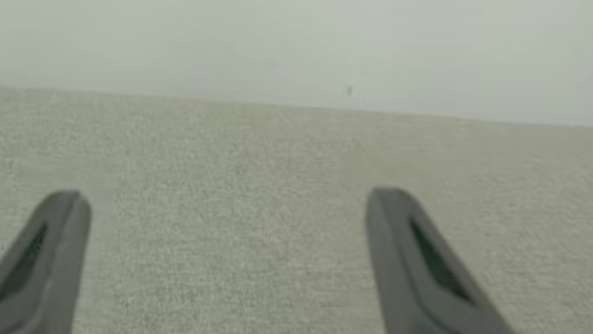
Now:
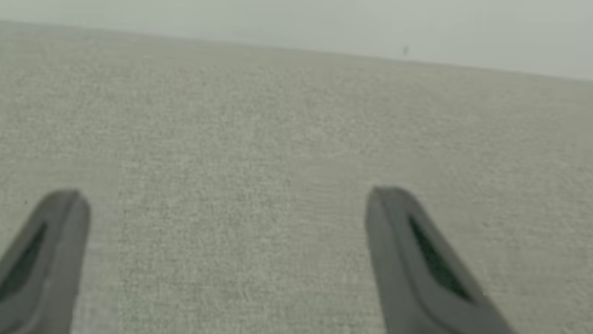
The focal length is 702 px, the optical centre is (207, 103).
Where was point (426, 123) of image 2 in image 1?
[372, 163]
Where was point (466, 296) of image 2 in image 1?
on the gripper
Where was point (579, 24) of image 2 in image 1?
[519, 39]
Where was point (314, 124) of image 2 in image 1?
[253, 173]
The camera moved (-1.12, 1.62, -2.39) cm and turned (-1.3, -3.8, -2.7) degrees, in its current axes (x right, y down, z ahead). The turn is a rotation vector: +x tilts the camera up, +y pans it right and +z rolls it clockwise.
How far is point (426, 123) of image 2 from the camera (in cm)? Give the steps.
Match in image 1: (372, 163)
Lens distortion: small
With the camera's turn undone = (372, 163) rotated by (1.3, 3.8, 2.7) degrees = (419, 157)
Parallax in y = 157 − 123 = 34 px
Pixels from centre = 157 − 103 = 54 px
Depth = (focal length × move down − pixels from centre × move ahead) / parallax = (702 × 1.62 − 54 × (-2.39)) / 34 = (1137.24 − (-129.06)) / 34 = 1266.3 / 34 = 37.2 cm
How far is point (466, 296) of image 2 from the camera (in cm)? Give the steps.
Match in image 1: it moves with the camera, so can't triangulate
Depth by eye ≈ 8.1 cm
